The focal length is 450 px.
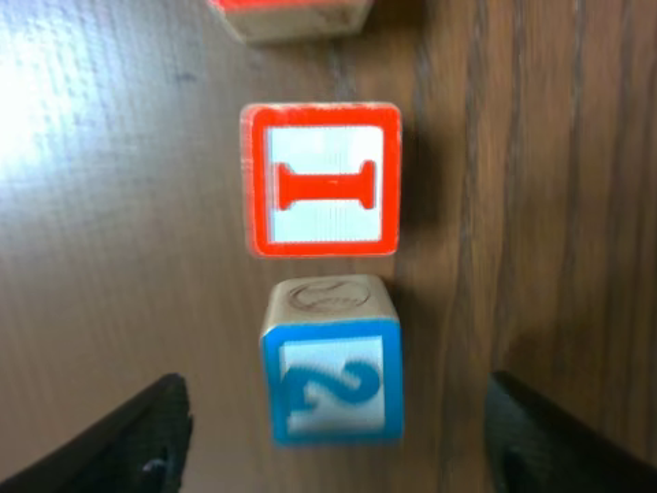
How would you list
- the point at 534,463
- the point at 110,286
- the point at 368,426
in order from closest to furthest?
the point at 534,463
the point at 368,426
the point at 110,286

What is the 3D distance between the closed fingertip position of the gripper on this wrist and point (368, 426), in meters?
0.012

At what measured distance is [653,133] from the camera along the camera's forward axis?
0.119 metres

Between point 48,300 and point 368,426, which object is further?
point 48,300

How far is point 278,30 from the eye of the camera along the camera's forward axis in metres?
0.099

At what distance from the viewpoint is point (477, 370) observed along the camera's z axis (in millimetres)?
135

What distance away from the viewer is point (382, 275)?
0.416 ft

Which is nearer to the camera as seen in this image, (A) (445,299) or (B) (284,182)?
(B) (284,182)

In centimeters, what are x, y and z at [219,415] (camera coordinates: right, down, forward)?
(-3.3, 5.2, 13.6)

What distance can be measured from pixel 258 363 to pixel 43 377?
64 mm

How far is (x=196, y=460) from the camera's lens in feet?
0.459

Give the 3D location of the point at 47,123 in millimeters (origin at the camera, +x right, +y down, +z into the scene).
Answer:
(-72, -32, 113)

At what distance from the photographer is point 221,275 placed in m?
0.125

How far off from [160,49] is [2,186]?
56 mm

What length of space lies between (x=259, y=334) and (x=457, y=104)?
8.4cm

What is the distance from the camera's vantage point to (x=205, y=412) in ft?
0.446

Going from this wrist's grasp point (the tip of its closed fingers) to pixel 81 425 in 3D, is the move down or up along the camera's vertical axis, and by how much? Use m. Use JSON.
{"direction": "down", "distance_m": 0.020}

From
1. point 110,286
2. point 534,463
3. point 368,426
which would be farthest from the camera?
point 110,286

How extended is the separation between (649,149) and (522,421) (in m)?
0.090

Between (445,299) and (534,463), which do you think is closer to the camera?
(534,463)

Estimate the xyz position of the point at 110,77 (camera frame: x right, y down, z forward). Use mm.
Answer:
(-55, -43, 111)

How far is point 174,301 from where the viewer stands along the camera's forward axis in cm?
12.7

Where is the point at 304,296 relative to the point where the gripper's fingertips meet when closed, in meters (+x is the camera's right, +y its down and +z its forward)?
(-0.006, -0.022, 0.017)

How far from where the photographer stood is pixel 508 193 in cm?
12.2

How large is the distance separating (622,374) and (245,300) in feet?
0.388

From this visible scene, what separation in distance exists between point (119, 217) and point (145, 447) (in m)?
0.067

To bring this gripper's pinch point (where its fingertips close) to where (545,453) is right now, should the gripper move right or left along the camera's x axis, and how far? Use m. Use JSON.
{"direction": "right", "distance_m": 0.034}
